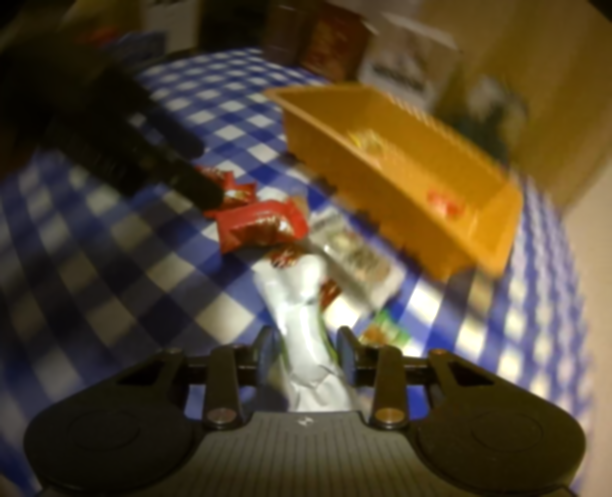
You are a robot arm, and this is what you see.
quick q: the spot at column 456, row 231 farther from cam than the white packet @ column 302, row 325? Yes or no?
yes

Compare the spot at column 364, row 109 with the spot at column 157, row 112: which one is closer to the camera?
spot at column 157, row 112

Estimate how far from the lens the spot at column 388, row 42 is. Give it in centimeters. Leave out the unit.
36.5

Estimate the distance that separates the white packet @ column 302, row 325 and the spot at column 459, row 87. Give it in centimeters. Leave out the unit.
59.9

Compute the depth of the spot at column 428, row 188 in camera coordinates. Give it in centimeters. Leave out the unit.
33.3

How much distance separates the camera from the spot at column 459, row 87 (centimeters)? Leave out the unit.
44.7

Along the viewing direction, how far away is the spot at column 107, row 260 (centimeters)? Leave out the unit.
16.6

